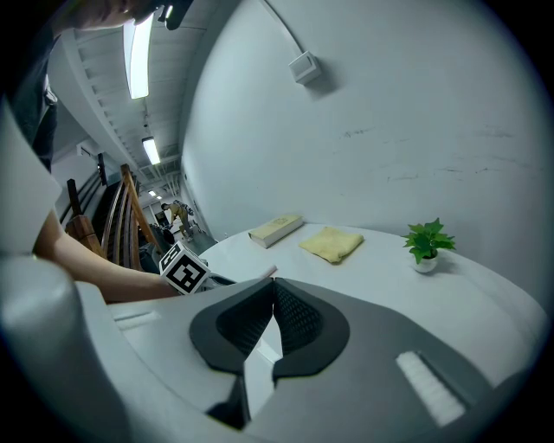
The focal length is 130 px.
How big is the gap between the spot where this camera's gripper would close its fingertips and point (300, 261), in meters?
0.289

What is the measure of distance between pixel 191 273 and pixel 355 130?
54.3cm

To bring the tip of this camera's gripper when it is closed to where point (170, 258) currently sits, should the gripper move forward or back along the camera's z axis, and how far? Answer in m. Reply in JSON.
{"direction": "forward", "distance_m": 0.091}

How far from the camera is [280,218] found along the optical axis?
658 millimetres

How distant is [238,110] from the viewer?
0.619 m

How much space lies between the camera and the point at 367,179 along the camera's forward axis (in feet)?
1.169

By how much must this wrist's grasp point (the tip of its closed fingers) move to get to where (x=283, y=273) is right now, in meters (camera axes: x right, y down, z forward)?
(0.023, 0.107, 0.239)

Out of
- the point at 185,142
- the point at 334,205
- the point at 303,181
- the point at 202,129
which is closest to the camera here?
the point at 334,205

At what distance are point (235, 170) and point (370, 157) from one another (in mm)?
839

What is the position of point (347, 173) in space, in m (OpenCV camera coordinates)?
(0.232, -0.143, 0.395)

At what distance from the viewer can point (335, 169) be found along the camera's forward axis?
41.9 centimetres

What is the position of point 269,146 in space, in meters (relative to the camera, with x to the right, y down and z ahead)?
(-0.039, -0.335, 0.584)

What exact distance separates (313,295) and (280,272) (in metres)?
0.299

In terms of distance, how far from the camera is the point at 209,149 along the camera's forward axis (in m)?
1.122

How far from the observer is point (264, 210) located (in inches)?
33.25

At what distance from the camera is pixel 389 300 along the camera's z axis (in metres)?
0.173

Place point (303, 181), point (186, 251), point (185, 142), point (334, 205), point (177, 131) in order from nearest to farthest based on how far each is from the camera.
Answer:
point (186, 251) < point (334, 205) < point (303, 181) < point (185, 142) < point (177, 131)

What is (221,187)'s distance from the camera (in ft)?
4.137

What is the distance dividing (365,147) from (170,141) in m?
3.492

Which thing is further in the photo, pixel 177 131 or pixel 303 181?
pixel 177 131

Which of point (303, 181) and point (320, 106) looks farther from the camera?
point (303, 181)

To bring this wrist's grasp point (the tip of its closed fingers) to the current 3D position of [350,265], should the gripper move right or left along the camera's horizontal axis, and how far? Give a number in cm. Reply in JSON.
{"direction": "right", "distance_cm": 19.0}

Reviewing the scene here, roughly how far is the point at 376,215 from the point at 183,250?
0.528 m

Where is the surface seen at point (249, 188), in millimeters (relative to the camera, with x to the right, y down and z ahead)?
(-191, -191, 865)

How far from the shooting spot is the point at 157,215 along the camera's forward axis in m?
3.504

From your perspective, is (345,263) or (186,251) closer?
(186,251)

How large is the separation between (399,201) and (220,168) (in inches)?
49.51
